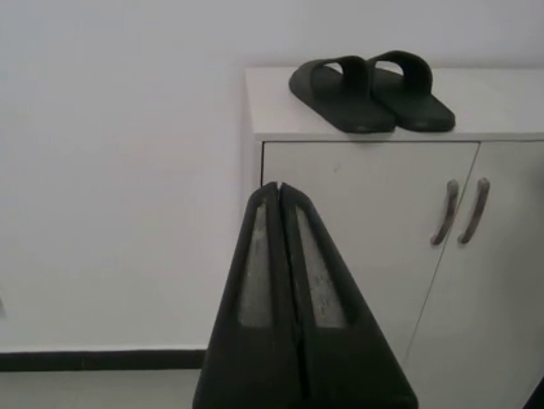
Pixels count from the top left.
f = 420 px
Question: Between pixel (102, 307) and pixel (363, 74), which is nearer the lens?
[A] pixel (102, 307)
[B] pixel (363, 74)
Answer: B

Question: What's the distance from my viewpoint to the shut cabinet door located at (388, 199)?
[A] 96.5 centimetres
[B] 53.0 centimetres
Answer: B

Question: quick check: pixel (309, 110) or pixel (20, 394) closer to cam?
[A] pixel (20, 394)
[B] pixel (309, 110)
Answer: B

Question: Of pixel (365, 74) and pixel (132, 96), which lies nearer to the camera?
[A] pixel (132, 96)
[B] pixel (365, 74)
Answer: B

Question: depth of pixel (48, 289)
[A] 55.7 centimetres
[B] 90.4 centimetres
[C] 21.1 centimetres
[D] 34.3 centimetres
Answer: B

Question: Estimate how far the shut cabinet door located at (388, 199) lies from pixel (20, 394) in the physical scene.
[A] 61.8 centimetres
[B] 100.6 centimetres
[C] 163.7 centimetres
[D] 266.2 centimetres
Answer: B

